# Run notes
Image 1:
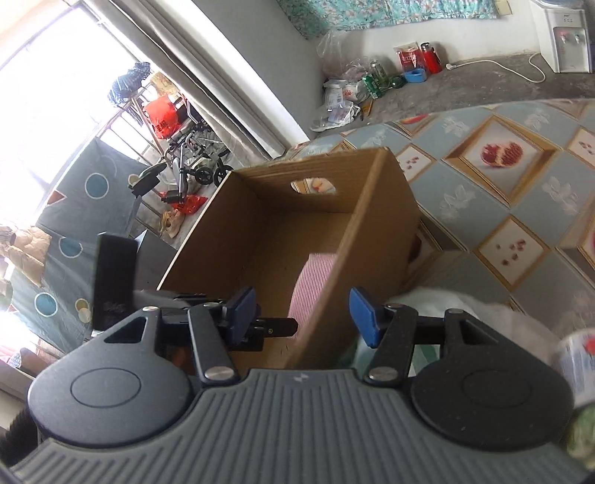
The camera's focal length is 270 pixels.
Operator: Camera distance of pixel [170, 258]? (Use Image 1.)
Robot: Approx. 1.34 meters
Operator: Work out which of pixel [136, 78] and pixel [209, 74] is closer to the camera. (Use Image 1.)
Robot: Pixel [209, 74]
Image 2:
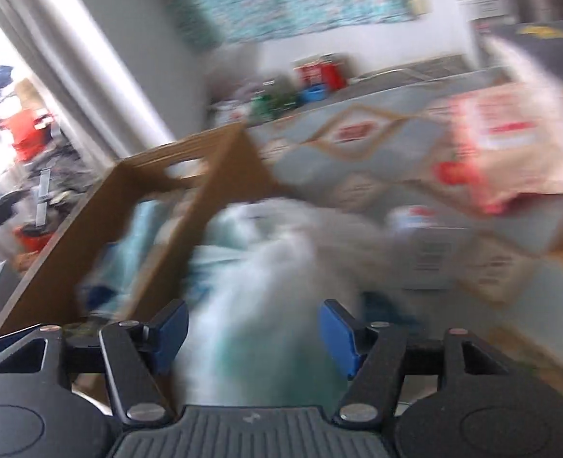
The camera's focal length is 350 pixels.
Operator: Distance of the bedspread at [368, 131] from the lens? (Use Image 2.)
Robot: Approx. 0.56 meters
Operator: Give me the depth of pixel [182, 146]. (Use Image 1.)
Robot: Approx. 1.66 meters
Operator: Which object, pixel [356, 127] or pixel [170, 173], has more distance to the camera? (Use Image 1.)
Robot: Pixel [170, 173]
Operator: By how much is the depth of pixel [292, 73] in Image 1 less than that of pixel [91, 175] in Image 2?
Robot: 0.40 meters
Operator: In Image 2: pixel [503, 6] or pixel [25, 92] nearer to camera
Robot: Pixel [503, 6]
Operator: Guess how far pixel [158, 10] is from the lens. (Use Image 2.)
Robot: Approx. 1.66 meters
